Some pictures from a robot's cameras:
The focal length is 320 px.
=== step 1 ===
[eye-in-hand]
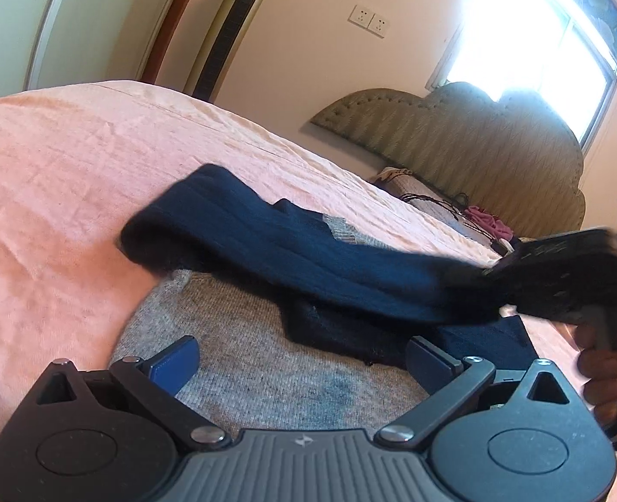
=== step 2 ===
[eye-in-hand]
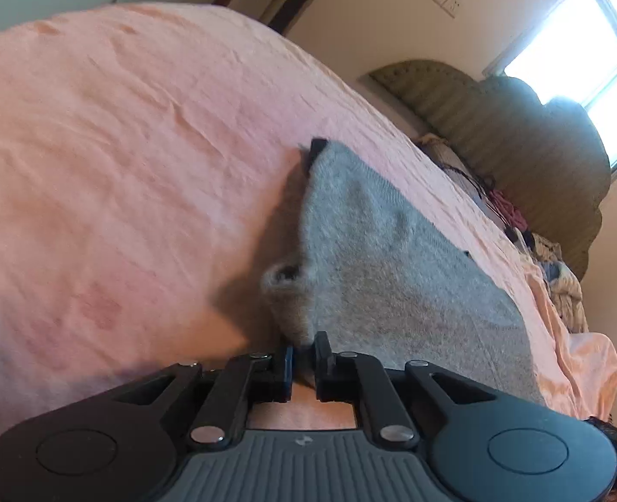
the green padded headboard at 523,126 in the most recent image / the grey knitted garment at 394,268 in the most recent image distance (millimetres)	1552
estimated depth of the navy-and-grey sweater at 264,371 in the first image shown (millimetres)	148
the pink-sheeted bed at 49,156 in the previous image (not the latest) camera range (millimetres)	195
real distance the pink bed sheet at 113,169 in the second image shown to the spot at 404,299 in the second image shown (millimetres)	206
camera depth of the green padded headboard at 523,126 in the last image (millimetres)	1241
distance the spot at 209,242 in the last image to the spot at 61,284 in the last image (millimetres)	83
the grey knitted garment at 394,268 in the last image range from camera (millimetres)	231
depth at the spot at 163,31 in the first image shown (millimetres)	1022
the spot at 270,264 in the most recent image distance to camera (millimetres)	190
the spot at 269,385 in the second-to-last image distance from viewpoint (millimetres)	143
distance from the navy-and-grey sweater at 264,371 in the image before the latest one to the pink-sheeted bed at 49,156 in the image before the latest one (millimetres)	242
